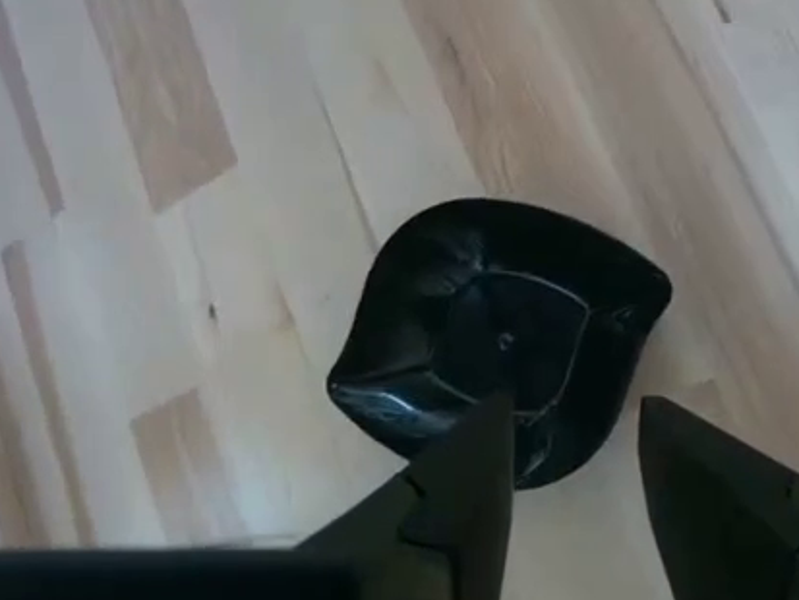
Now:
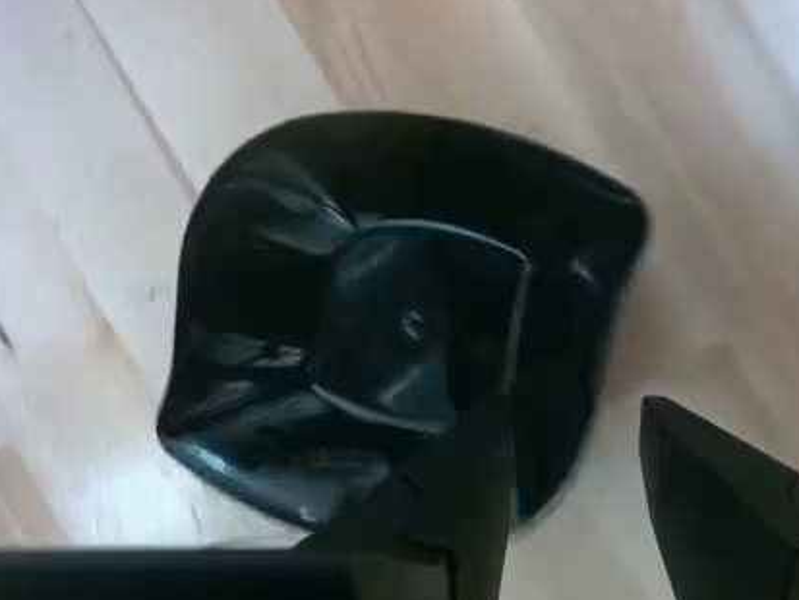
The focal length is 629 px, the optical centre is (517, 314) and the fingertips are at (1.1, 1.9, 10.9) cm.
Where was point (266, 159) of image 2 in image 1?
[439, 224]
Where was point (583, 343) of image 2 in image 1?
[617, 362]
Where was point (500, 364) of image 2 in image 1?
[562, 368]
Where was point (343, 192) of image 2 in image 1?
[483, 249]
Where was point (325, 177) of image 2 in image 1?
[474, 238]
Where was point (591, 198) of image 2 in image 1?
[636, 272]
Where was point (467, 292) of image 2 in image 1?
[545, 324]
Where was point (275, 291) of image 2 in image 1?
[427, 305]
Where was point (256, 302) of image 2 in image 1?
[413, 310]
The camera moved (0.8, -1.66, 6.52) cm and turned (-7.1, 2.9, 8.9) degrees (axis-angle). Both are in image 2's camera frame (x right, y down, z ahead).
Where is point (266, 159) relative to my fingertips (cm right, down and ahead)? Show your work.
Same point in image 1: (439, 224)
Lens distortion: small
Without the rotation = (439, 224) rotated by (7.1, -2.9, -8.9) degrees = (385, 158)
Shift in x = 385 − 266 = 119 px
Pixels from centre = 385 − 517 = -132 px
Depth = (focal length × move right − pixels from centre × move ahead) / shift = (629 × 0.8 − (-132) × 6.52) / 119 = (503.2 − (-860.64)) / 119 = 1363.84 / 119 = 11.5 cm
Right of the camera = (x − centre x) × depth / focal length = (266 − 517) × 11.5 / 629 = -4.6 cm
Down from the camera = (y − centre y) × depth / focal length = (159 − 314) × 11.5 / 629 = -2.8 cm
From the fingertips = (right, down, depth) − fingertips = (-4.6, -2.8, 11.5) − (1.1, 1.9, 10.9) = (-5.7, -4.7, 0.6) cm
Between the fingers? no
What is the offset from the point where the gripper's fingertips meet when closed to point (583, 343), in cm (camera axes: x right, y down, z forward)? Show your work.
Same point in image 1: (617, 362)
Lens distortion: small
Without the rotation = (617, 362) rotated by (7.1, -2.9, -8.9) degrees = (585, 271)
Shift in y = 271 − 343 = -72 px
Pixels from centre = 271 − 314 = -43 px
Depth = (focal length × move down − pixels from centre × move ahead) / shift = (629 × (-1.66) − (-43) × 6.52) / (-72) = (-1044.14 − (-280.36)) / (-72) = -763.78 / (-72) = 10.6 cm
Right of the camera = (x − centre x) × depth / focal length = (583 − 517) × 10.6 / 629 = 1.1 cm
Down from the camera = (y − centre y) × depth / focal length = (343 − 314) × 10.6 / 629 = 0.5 cm
From the fingertips = (right, down, depth) − fingertips = (1.1, 0.5, 10.6) − (1.1, 1.9, 10.9) = (0.0, -1.4, -0.3) cm
Between the fingers? maybe
